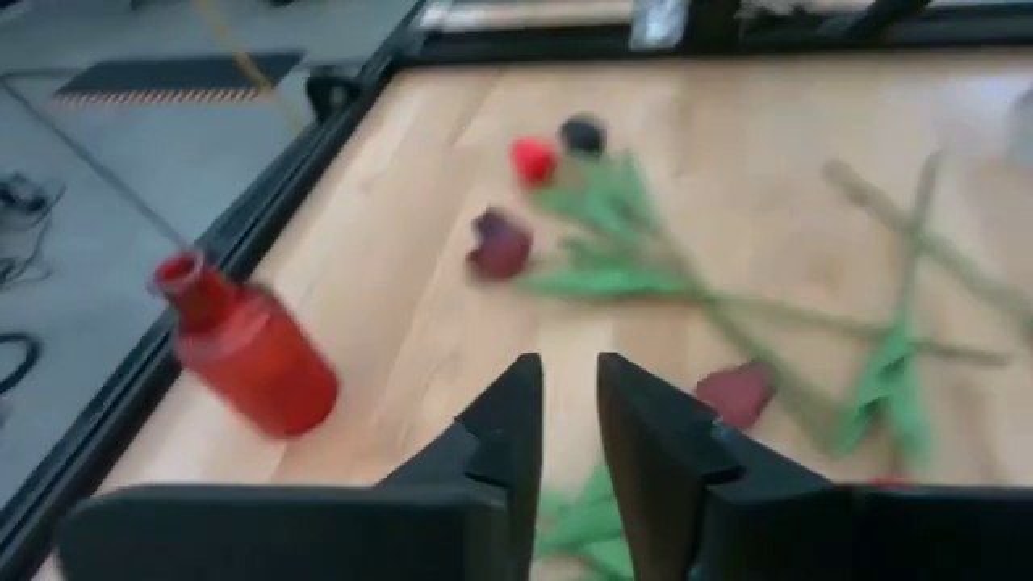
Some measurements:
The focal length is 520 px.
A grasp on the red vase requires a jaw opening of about 57 mm.
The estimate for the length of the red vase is 130 mm.
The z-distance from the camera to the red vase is 268 mm.
